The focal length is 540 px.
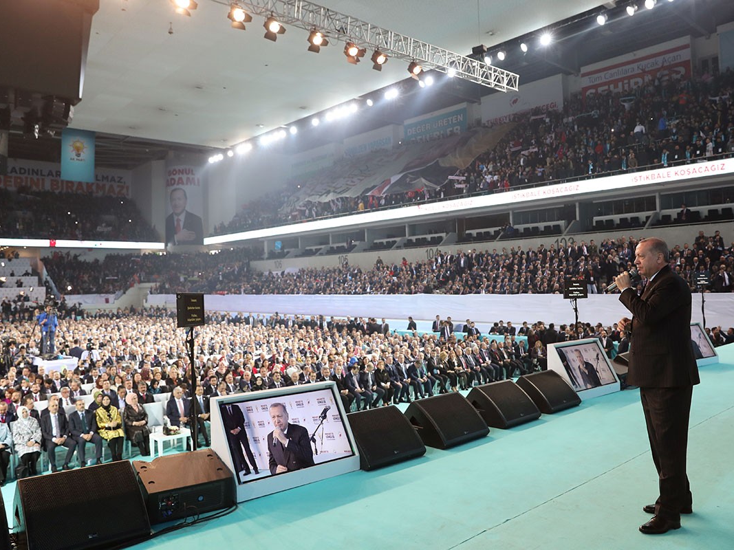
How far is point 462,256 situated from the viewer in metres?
24.9

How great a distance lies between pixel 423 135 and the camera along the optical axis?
1340 inches

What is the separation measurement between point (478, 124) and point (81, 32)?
26.2 metres

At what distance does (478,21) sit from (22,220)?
1410 inches

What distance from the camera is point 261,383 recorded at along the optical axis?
1006 centimetres

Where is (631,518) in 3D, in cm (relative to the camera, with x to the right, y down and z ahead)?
(169, 155, 341)

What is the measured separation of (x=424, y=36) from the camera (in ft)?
53.2

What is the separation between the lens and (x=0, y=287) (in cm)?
3406

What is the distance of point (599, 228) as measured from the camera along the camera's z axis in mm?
23512

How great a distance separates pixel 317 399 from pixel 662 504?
2.65m

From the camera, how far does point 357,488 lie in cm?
417

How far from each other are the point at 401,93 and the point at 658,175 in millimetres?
11487

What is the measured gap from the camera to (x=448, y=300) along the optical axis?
2215 cm

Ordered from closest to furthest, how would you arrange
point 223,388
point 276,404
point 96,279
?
point 276,404, point 223,388, point 96,279

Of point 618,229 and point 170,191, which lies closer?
point 618,229

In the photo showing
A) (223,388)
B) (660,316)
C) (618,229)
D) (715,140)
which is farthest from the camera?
(618,229)

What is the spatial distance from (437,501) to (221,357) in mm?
10299

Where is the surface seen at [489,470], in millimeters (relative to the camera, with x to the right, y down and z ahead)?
(1018, 1624, 4456)

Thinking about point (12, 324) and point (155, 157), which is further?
point (155, 157)

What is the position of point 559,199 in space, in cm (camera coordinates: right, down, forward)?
(848, -334, 2356)

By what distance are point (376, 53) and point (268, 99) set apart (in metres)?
10.2

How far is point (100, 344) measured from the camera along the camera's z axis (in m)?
17.7

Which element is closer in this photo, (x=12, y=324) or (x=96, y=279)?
(x=12, y=324)
